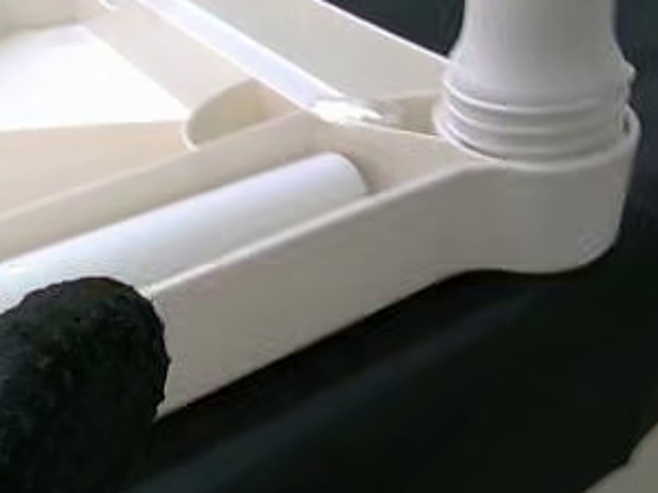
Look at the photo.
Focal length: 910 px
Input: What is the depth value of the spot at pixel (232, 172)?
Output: about 10.0 inches
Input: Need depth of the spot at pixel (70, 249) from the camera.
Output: about 8.6 inches
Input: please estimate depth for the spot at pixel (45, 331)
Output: about 3.2 inches
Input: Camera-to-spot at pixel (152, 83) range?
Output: about 14.6 inches
